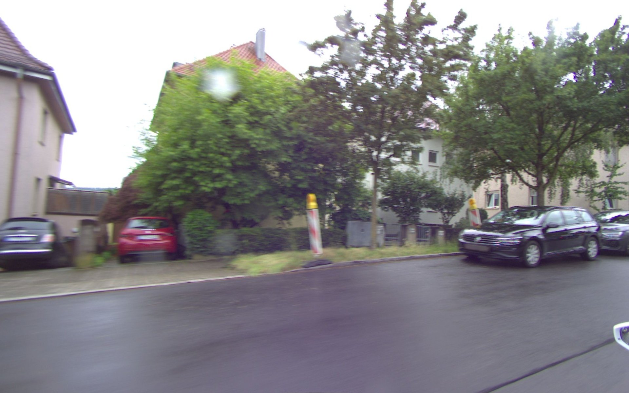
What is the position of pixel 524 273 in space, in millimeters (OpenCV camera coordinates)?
(4407, 1523, 6859)

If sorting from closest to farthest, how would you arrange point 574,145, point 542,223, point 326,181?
1. point 542,223
2. point 326,181
3. point 574,145

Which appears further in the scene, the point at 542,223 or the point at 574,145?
the point at 574,145

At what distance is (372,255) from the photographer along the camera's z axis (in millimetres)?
8553

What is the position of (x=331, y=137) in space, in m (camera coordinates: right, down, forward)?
(0.49, -2.03, 11.13)

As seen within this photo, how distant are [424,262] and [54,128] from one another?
2037 cm

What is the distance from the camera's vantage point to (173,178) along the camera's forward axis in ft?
33.5

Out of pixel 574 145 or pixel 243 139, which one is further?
pixel 574 145

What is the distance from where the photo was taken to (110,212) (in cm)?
1324

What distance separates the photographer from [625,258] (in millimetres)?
8902

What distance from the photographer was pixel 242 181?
1076 cm

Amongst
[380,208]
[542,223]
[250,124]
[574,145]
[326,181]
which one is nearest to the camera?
[542,223]

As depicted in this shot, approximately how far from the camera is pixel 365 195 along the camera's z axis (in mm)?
14178

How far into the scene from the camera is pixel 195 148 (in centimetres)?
956

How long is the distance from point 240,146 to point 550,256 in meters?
9.66

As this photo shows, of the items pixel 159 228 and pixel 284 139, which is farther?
pixel 284 139

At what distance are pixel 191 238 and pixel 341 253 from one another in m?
4.96

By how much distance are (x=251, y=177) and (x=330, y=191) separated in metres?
3.84

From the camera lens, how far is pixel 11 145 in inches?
475

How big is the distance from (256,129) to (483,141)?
8.77 metres

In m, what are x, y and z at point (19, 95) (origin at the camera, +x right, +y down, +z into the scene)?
(-11.19, -3.73, 12.15)

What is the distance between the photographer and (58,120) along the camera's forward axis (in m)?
18.6

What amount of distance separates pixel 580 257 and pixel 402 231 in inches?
259
